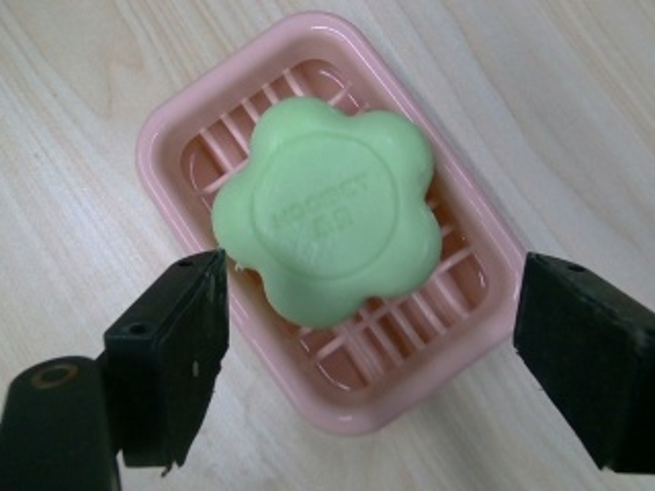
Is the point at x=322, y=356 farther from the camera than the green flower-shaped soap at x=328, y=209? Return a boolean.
true
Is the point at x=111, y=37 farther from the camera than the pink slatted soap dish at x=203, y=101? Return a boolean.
true
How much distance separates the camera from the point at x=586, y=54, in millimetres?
about 166 mm
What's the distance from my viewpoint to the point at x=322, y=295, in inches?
about 4.6 in
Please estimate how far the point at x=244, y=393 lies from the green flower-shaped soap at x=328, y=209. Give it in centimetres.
about 8.9 cm
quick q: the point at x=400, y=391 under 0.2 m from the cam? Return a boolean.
true
